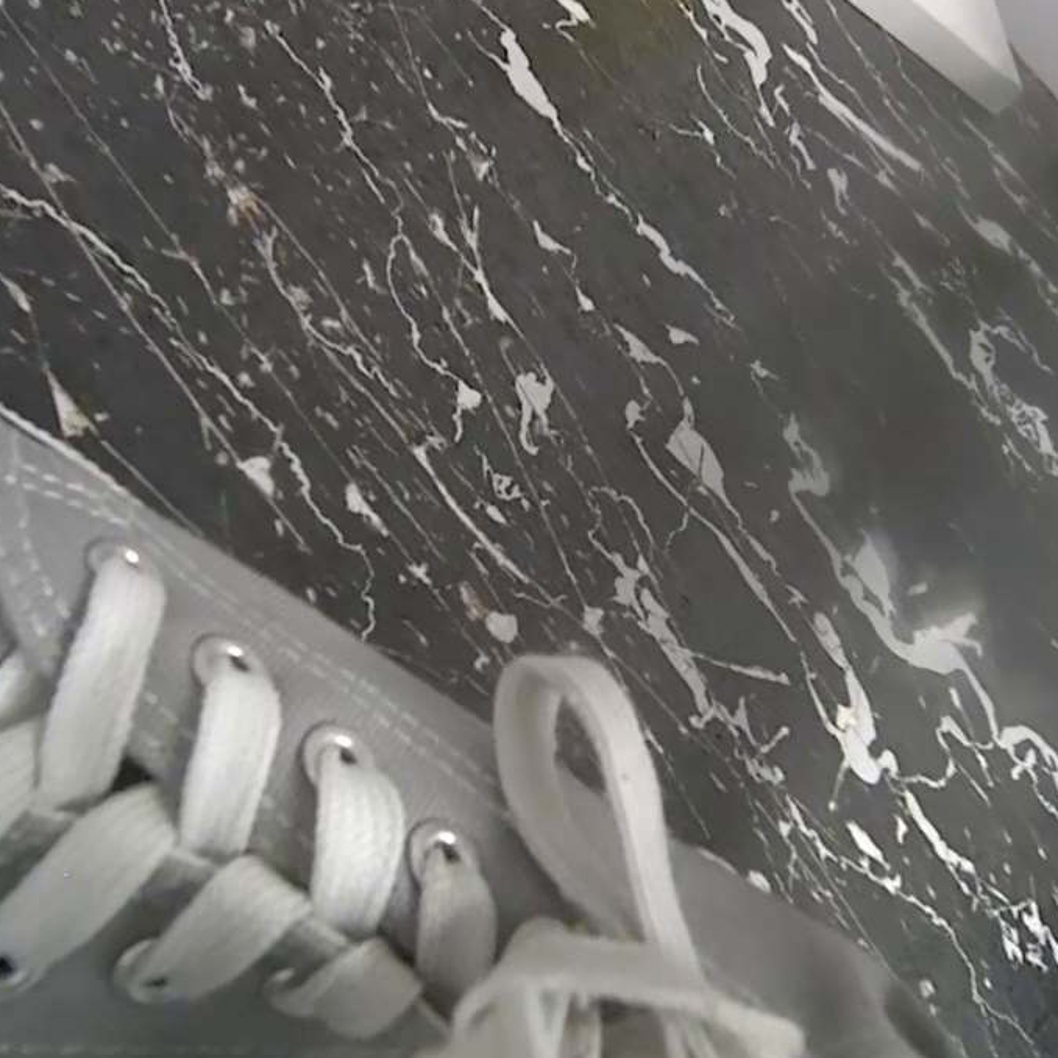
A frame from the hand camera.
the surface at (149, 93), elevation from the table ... 0.0 centimetres
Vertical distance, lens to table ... 15.7 centimetres
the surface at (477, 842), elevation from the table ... 4.6 centimetres
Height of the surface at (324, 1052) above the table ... 3.0 centimetres
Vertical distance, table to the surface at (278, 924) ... 4.2 centimetres
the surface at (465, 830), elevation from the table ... 4.6 centimetres
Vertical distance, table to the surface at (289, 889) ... 4.3 centimetres
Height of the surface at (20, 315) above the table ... 0.0 centimetres
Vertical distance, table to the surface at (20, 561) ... 4.3 centimetres
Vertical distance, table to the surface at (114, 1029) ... 2.9 centimetres
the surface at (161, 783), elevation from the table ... 4.2 centimetres
